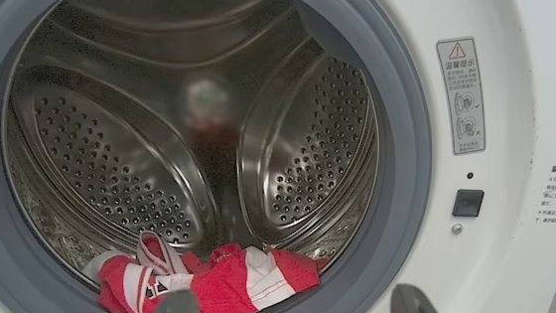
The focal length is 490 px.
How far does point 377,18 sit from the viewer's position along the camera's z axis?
0.331m

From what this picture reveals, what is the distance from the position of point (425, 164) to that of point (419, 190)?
21 millimetres

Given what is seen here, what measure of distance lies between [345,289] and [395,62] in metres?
0.187

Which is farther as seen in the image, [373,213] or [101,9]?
[101,9]

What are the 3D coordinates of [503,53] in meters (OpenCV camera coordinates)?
(0.158, -0.071, 0.344)

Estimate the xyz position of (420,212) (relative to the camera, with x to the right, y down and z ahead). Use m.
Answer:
(0.113, 0.044, 0.375)

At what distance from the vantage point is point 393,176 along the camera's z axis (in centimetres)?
37.2

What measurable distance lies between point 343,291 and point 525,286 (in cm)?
15.8

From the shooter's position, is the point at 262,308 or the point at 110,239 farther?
the point at 110,239

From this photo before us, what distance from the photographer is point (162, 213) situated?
2.476 feet

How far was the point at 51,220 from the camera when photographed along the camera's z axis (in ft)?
2.216

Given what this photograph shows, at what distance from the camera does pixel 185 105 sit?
70.9 cm

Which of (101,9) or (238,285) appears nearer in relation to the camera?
(238,285)

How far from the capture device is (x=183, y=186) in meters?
0.738

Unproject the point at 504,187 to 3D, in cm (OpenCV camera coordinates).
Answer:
(18.1, 2.4, 37.5)

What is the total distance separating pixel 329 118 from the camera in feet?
2.387

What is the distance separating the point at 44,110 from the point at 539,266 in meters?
0.648

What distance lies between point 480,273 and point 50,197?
603mm

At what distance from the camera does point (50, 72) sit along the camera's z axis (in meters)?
0.687

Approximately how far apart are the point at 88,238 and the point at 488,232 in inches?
22.44

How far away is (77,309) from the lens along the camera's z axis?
391mm
